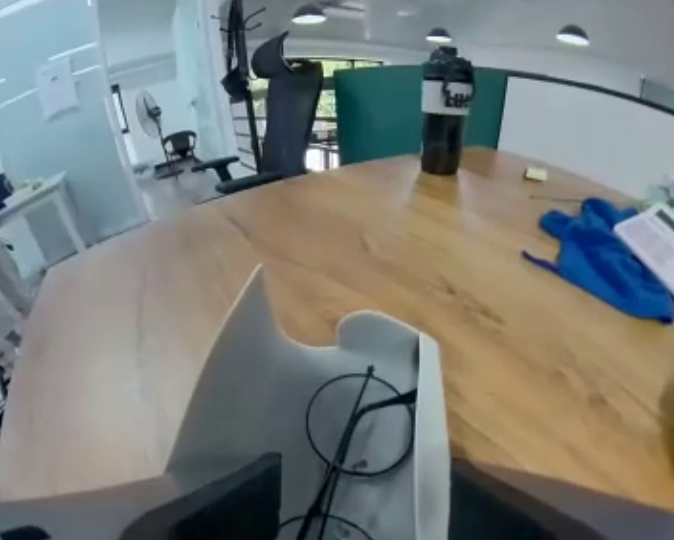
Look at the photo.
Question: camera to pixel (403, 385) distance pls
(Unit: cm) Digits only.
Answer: 14.7

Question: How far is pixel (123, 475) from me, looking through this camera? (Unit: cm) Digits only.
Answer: 10.8

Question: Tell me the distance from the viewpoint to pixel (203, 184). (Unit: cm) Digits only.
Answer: 346.7

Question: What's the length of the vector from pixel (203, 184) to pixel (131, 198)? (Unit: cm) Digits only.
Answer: 108.0

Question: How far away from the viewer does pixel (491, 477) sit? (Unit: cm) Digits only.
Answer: 5.8

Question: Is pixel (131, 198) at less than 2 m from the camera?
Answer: No

